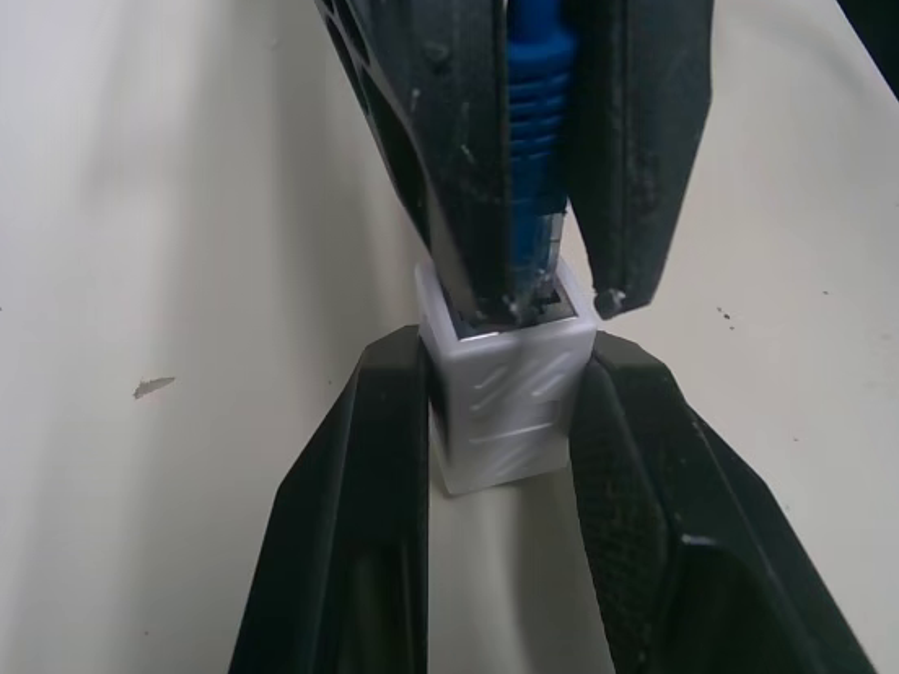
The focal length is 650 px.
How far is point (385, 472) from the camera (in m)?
0.066
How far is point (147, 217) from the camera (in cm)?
12.8
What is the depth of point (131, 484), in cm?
10.0
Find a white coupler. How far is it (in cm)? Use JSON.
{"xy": [507, 391], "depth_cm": 8.4}
